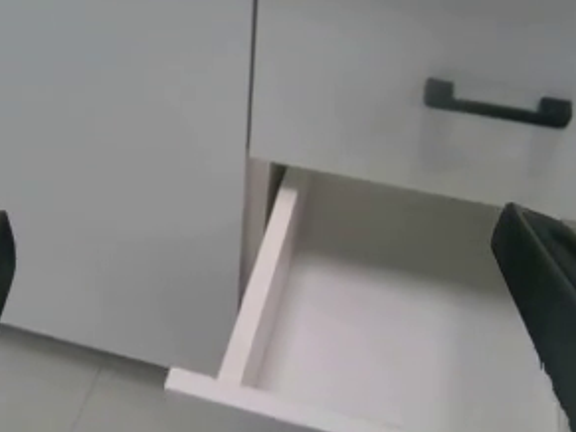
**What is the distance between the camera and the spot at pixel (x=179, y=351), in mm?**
874 mm.

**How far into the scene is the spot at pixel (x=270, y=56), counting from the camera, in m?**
0.519 m.

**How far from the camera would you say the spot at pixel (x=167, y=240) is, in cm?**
70.6 cm.

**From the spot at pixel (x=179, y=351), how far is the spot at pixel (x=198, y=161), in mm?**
359 mm.

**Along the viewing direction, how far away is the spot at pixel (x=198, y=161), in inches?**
24.2 in.

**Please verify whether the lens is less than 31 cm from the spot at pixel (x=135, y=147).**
No.

